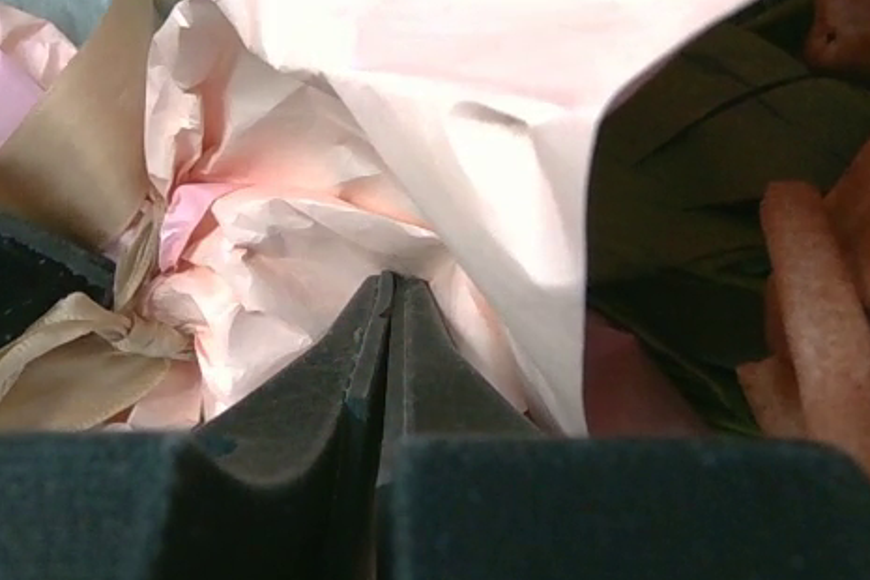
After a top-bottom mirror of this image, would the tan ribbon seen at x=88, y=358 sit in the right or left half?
left
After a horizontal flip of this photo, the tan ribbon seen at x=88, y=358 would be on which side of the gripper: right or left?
right
